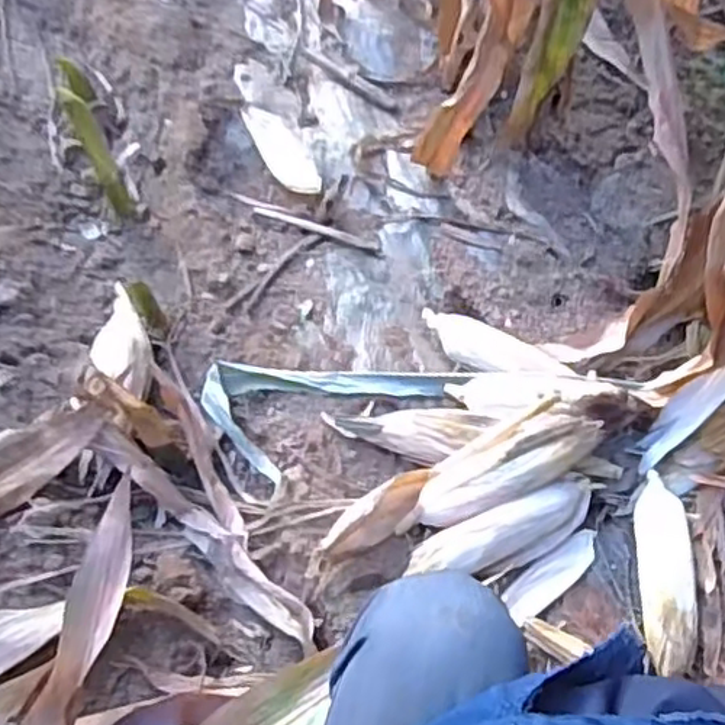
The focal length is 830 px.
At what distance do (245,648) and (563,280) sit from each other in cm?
68.9

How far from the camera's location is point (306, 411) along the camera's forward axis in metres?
1.156

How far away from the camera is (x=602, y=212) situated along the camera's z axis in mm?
1319

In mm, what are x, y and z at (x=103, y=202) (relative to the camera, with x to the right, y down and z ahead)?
(-384, -228, 1469)

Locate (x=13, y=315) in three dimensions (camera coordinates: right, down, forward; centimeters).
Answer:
(-44.6, -4.4, 123.6)

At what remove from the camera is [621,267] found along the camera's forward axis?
125.9 centimetres

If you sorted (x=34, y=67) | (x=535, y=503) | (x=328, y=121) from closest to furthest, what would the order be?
(x=535, y=503) → (x=328, y=121) → (x=34, y=67)

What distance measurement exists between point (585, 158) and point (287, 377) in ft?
1.991

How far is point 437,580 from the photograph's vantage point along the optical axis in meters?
0.460

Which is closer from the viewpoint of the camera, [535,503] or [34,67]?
[535,503]

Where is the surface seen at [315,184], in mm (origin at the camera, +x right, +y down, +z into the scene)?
(-54, -254, 1384)

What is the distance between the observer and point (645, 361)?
1.110 m

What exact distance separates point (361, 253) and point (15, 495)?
0.604 meters

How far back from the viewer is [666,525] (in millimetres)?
973

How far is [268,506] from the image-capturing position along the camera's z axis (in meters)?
1.055

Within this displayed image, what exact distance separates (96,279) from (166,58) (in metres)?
0.411

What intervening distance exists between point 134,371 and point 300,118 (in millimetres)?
575

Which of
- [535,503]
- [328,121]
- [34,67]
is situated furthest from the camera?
[34,67]

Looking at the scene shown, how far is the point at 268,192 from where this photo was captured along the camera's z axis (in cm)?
145.8

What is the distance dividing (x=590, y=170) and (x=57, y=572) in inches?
38.44

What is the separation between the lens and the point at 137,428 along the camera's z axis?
109.8 centimetres
